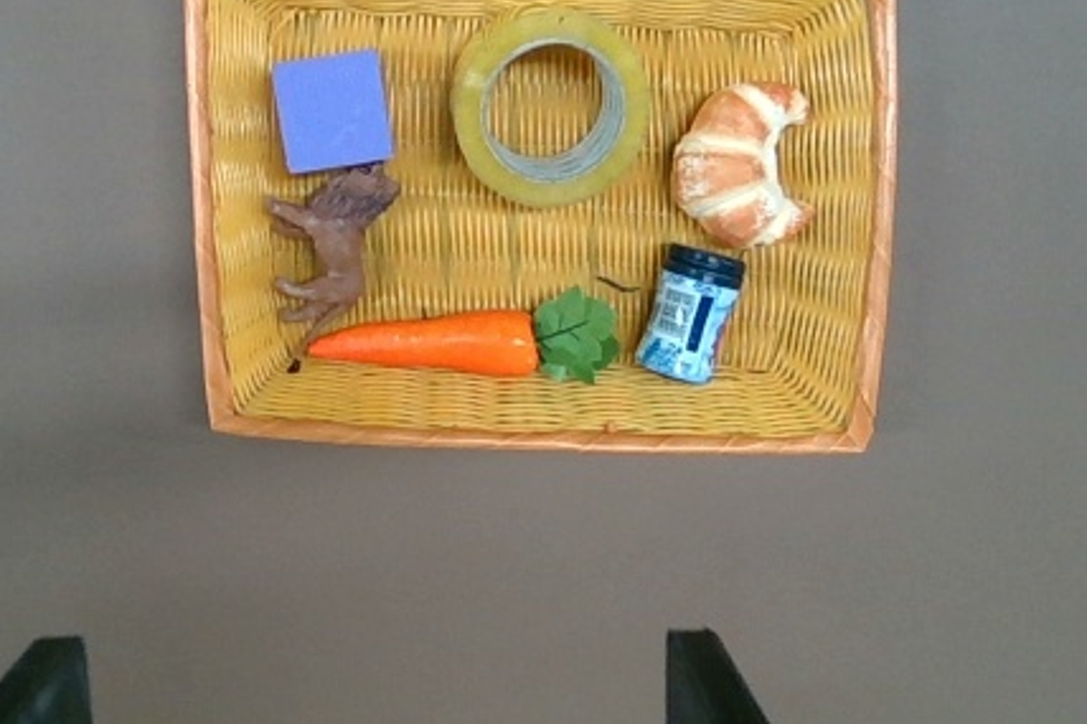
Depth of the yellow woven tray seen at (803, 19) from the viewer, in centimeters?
57.1 cm
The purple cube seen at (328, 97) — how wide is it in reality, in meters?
0.057 m
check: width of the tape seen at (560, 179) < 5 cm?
no
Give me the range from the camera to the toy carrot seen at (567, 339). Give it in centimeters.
59.9 cm
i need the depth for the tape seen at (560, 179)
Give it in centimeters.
58.5 cm
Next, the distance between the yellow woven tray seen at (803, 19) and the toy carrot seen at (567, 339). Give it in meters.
0.233 m
